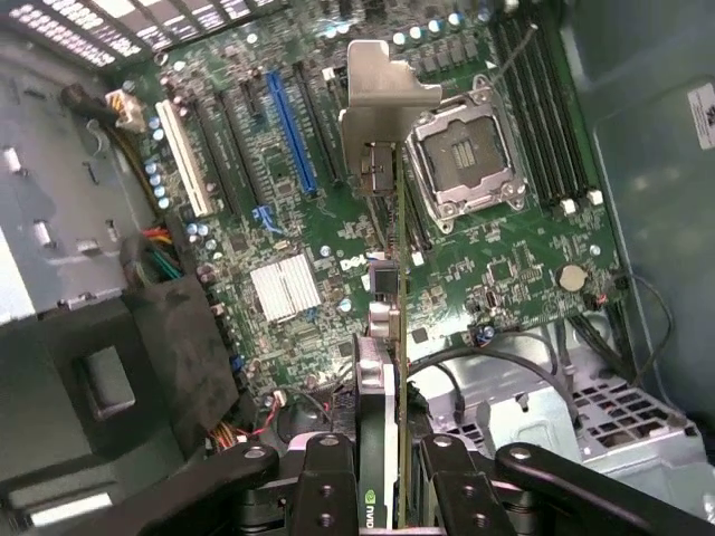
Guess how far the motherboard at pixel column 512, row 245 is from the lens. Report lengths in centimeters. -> I'd estimate 33.3 centimeters.
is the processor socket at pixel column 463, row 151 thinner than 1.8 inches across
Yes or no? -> no
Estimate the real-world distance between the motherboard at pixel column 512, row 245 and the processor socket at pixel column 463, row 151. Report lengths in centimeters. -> Roughly 8.0 centimeters.
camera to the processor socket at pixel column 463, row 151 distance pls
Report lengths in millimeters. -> Approximately 324 millimeters.
